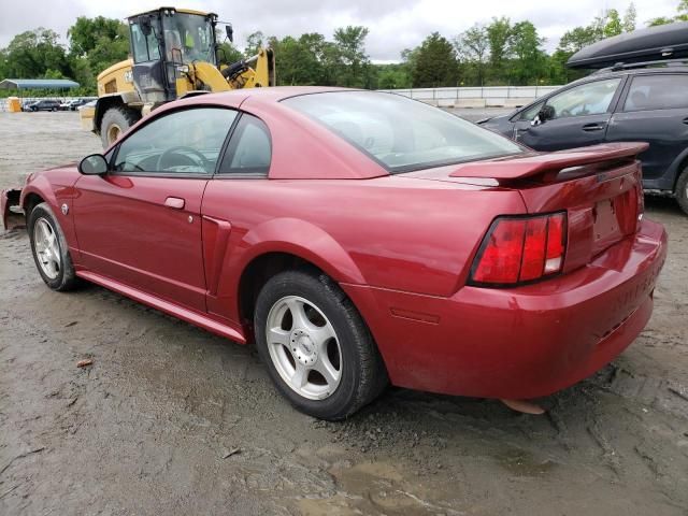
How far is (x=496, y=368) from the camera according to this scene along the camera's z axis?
209cm

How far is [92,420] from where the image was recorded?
8.84 feet

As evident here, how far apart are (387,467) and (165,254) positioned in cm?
163

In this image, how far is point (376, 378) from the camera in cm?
242

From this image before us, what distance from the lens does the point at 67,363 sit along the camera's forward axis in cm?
326

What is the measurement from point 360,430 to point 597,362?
3.29 feet

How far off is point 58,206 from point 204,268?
68.2 inches

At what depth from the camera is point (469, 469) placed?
229 centimetres

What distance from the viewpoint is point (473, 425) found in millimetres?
2580

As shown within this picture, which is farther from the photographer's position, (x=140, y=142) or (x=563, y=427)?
(x=140, y=142)

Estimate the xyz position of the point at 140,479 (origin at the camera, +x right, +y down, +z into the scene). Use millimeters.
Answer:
(-779, 848, 2283)

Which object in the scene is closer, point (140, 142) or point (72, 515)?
point (72, 515)

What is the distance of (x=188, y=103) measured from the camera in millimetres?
3305

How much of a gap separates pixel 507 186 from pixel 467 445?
1.09m

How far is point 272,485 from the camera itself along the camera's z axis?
2.24 metres

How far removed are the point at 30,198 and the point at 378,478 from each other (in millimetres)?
3564

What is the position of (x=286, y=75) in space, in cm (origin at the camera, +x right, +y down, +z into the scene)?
(-770, -2438, 7994)

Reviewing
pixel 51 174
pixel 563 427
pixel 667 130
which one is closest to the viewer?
pixel 563 427

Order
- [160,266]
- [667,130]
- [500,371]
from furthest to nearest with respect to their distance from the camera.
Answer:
1. [667,130]
2. [160,266]
3. [500,371]

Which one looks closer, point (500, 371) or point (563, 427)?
point (500, 371)

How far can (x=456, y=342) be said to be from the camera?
6.89ft

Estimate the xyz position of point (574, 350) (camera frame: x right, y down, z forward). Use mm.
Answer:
(809, 326, 2096)

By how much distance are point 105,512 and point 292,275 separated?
1.12m
